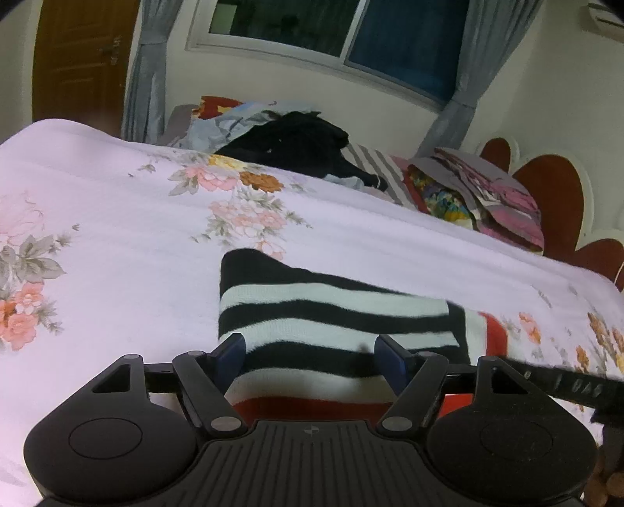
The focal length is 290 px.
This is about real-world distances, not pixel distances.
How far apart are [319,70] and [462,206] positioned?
3.513 feet

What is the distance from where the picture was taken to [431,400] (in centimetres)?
6.9

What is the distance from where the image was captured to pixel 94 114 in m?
1.164

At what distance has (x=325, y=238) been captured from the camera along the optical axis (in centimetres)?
32.0

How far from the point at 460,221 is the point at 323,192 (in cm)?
87.4

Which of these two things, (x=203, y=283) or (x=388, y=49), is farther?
(x=388, y=49)

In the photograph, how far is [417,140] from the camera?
167.4 centimetres

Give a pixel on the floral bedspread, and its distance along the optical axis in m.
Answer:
[117,218], 0.231 m

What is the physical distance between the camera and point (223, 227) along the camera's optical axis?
0.279 metres

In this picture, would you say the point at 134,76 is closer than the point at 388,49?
Yes

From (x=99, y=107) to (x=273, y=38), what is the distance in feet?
3.518

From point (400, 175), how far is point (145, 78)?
147.2 cm

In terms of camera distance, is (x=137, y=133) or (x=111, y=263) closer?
(x=111, y=263)

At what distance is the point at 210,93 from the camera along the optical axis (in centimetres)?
131.9

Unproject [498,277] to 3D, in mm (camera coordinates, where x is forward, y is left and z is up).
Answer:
(397, -298, -11)

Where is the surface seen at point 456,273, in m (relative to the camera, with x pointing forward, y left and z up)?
(0.360, -0.196, -0.004)

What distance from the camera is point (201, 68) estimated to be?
121.9 centimetres

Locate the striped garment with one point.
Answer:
(331,312)

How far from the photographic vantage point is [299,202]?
0.356 metres
